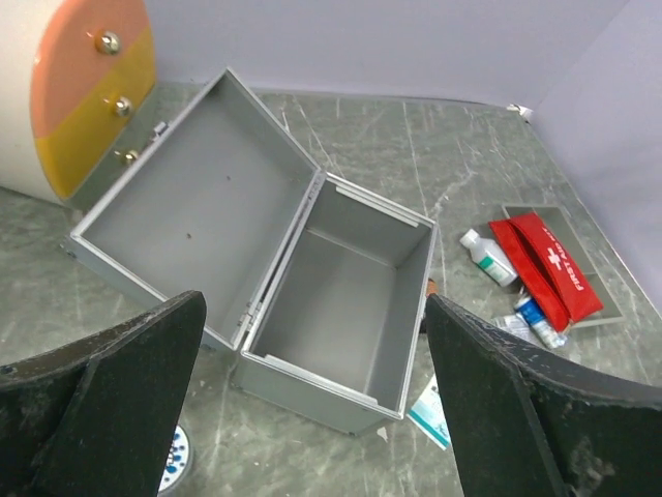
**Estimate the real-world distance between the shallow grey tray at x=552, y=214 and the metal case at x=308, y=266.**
roughly 49.7 cm

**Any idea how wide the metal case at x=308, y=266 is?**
About 31.0 cm.

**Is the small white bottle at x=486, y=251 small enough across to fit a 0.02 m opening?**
no

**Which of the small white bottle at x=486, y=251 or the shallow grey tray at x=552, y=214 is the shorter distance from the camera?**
It looks like the small white bottle is nearer.

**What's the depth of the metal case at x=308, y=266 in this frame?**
The depth is 56.2 cm.

